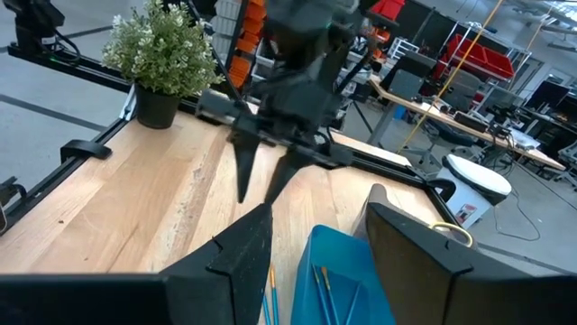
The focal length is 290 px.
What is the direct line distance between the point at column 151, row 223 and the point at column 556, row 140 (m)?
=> 6.396m
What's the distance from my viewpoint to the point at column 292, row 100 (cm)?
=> 27.1cm
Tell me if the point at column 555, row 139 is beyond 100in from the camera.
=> yes
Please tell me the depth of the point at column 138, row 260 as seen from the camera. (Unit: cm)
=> 33.4cm
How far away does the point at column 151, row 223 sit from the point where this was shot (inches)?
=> 15.1in
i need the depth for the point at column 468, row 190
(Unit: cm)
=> 192.6cm
